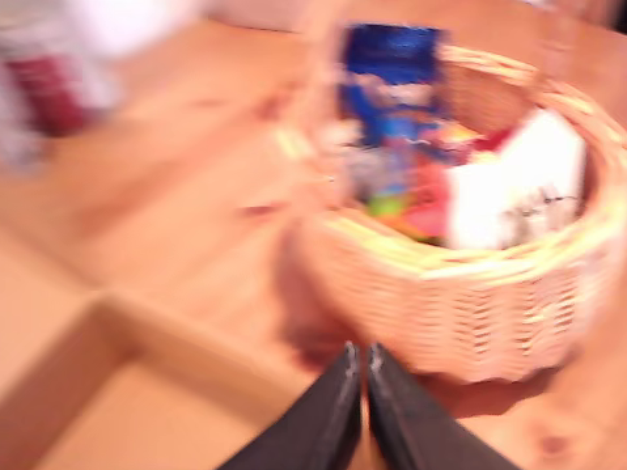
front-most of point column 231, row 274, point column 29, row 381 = point column 29, row 381
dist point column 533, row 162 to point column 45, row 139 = 49.2 cm
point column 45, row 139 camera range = 61.6 cm
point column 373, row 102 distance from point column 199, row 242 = 19.6 cm
